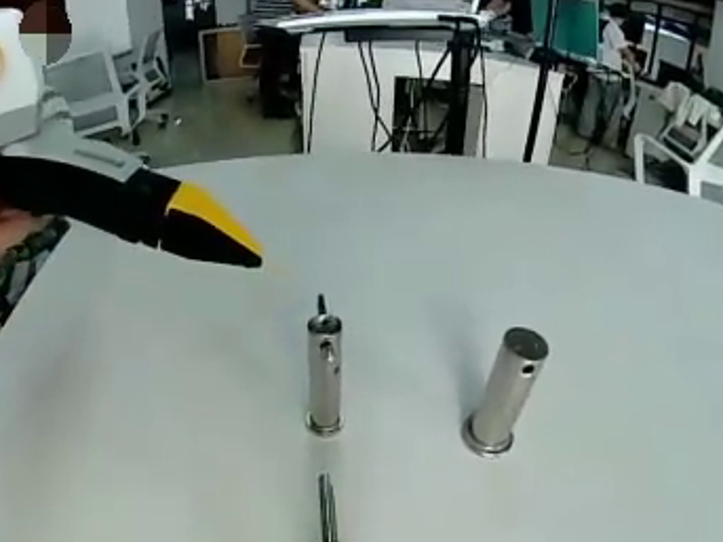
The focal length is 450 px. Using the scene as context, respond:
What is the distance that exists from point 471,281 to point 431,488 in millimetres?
168

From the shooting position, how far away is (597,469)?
0.622 ft

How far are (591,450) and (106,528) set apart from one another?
0.242 m

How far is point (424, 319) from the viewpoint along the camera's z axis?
0.902 feet

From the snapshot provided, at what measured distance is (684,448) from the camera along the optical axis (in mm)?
201

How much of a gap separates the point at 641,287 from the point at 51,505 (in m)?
0.444

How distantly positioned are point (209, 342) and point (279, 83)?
12.134 ft

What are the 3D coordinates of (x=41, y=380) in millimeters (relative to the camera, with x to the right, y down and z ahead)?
(-195, 57, 215)

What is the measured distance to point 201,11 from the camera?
4.268m

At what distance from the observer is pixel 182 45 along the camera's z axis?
4.396 metres

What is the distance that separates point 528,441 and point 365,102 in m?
1.934

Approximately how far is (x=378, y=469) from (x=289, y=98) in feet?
12.312

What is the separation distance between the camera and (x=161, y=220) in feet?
0.566

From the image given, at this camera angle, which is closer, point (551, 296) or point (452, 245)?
point (551, 296)

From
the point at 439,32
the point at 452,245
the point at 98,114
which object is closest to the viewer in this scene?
the point at 452,245

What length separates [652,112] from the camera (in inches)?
129.50

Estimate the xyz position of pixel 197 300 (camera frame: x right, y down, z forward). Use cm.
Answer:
(-10.8, 1.7, 28.1)

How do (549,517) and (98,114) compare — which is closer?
(549,517)

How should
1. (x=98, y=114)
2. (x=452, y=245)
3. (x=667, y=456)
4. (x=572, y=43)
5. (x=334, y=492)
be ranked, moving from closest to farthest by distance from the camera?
(x=334, y=492), (x=667, y=456), (x=452, y=245), (x=572, y=43), (x=98, y=114)

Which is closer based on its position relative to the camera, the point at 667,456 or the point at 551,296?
the point at 667,456

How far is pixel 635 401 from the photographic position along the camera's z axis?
0.228 m

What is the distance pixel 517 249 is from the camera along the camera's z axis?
360mm

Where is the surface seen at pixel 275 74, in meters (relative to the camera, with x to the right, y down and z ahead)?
(-0.667, -1.696, 3.490)
